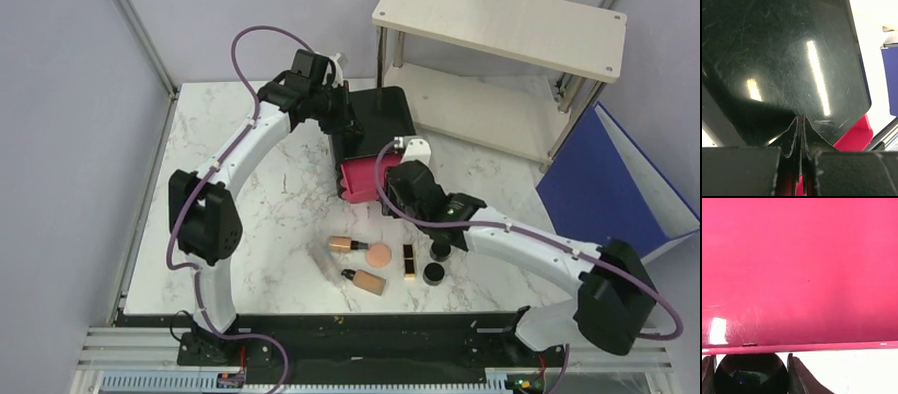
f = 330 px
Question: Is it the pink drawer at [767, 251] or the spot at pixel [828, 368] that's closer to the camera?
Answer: The pink drawer at [767, 251].

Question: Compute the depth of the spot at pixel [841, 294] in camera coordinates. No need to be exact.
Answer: 136 millimeters.

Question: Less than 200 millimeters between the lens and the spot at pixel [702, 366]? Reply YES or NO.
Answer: YES.

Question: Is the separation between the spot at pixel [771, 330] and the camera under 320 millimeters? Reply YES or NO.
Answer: YES.

